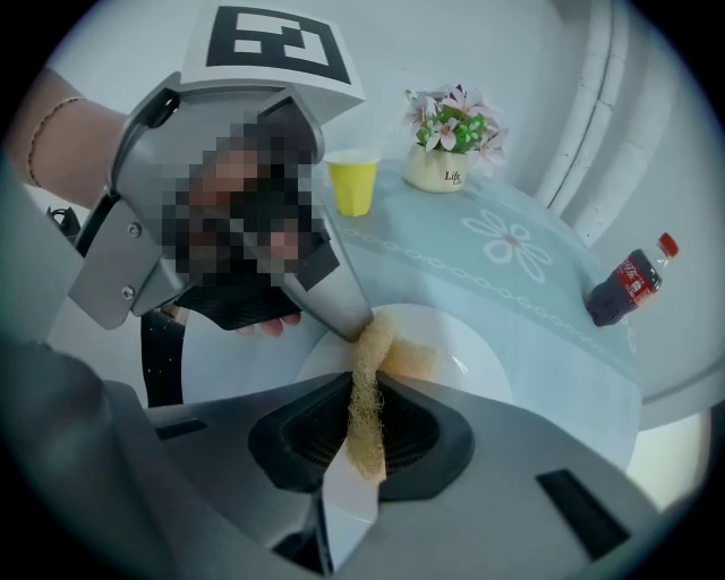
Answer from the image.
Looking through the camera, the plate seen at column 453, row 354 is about 11.7 cm away.
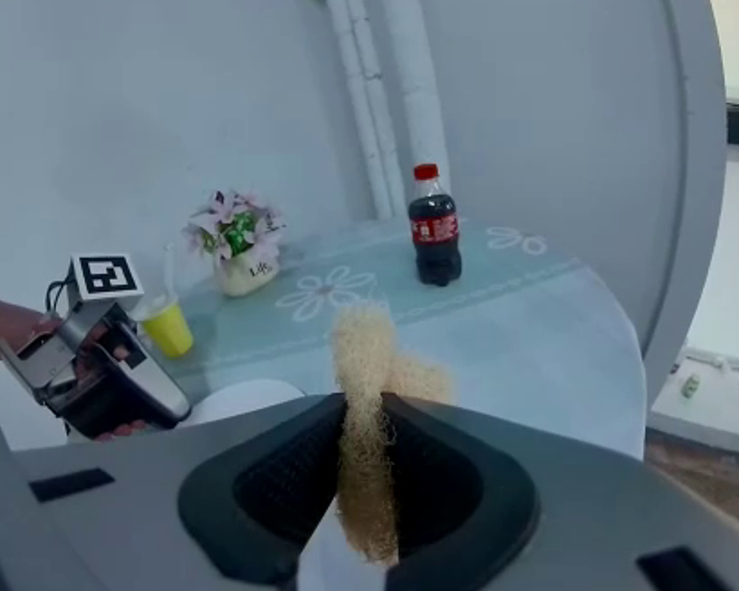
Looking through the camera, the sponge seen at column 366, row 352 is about 11.3 cm away.
